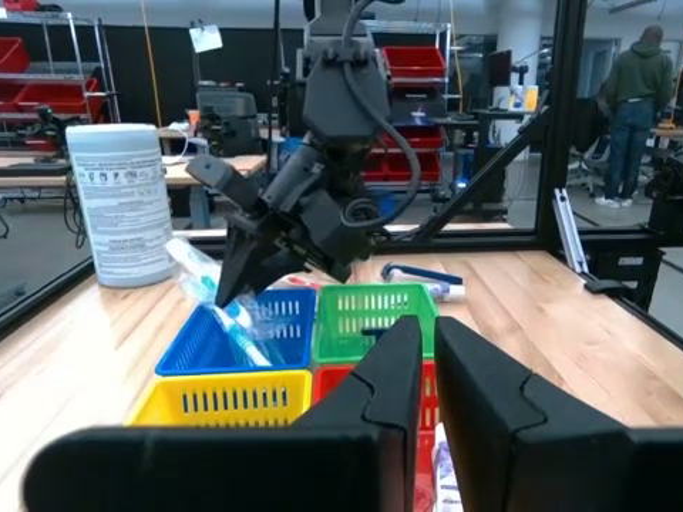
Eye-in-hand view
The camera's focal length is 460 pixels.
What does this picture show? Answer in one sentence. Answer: It shows a robot workstation where an arm is handling a plastic-wrapped item over a group of colorful baskets on a wooden table.
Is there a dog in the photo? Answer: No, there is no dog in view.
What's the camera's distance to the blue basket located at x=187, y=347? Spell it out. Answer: thirty-nine centimetres
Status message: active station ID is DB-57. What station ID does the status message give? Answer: DB-57
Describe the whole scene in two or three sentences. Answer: A dark robot arm reaches over a wooden tabletop where small plastic baskets in several colors sit together, holding a clear plastic package above one of them. A large white tub stands on the left, and black gripper fingers fill the foreground. Behind the table is a workshop with shelves of red bins and a person facing away.
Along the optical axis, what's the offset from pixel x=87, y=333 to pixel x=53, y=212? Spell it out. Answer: four hundred two centimetres
